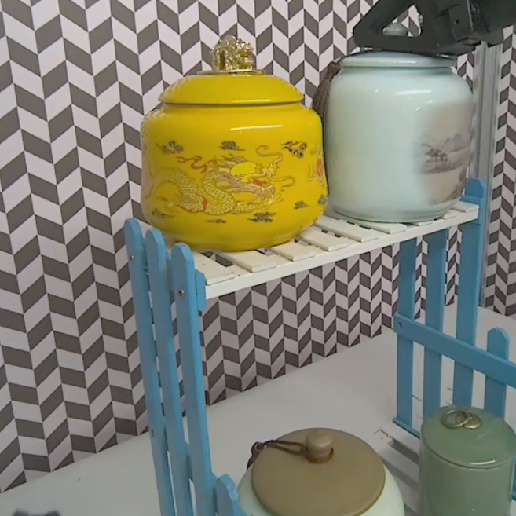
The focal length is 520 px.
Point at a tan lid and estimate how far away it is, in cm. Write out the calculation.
Pixel: (319, 481)
Edge pixels: (250, 477), (385, 477)
Size in the image = 385 − 250 = 135 px
Physical size ≈ 9.8 cm
Depth = focal length × physical size ÷ size in the image = 520 × 9.8 ÷ 135 = 37.7 cm
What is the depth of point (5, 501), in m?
0.541
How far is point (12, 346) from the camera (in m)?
0.560
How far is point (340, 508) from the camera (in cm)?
35.9
